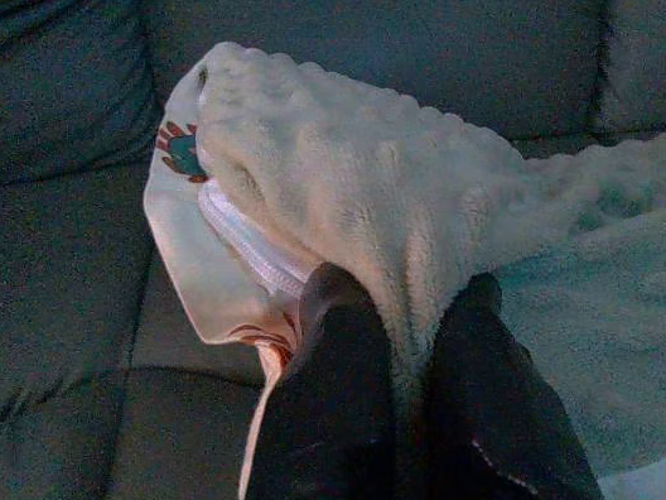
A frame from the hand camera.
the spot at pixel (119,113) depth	585 mm
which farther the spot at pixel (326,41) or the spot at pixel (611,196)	the spot at pixel (326,41)
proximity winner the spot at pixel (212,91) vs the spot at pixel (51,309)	the spot at pixel (212,91)
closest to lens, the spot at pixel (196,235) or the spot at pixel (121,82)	the spot at pixel (196,235)
